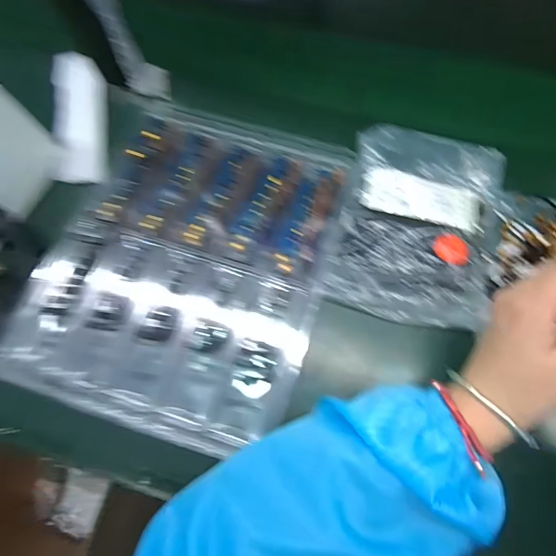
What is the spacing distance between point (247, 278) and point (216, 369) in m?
0.076

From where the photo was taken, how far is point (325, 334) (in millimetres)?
340

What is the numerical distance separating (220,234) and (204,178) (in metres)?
0.062

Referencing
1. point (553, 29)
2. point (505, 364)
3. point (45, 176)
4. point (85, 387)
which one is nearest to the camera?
point (505, 364)

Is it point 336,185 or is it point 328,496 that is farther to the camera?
point 336,185

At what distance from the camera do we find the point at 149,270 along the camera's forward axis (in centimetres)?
34.6

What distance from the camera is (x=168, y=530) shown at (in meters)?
0.257

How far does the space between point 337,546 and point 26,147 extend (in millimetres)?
407

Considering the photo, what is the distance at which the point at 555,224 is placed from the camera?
13.33 inches

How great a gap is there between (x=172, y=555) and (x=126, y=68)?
410mm

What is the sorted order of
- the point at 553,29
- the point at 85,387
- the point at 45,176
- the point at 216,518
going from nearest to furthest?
the point at 216,518
the point at 85,387
the point at 45,176
the point at 553,29

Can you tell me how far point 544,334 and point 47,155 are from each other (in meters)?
0.449

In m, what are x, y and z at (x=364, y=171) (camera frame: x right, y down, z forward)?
(0.079, -0.097, 0.344)

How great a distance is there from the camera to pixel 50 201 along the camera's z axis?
0.419 m

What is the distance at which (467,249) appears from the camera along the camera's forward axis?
1.082 ft

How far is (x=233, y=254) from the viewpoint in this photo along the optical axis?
0.346 meters

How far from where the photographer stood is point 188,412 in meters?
0.319

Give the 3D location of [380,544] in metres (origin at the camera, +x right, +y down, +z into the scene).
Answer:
(0.059, 0.149, 0.232)

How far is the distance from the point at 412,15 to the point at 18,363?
3.784ft

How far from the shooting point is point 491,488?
0.235 metres

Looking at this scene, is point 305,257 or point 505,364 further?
point 305,257

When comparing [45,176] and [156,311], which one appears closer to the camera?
[156,311]

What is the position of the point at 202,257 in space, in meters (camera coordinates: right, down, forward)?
(-0.064, -0.019, 0.348)
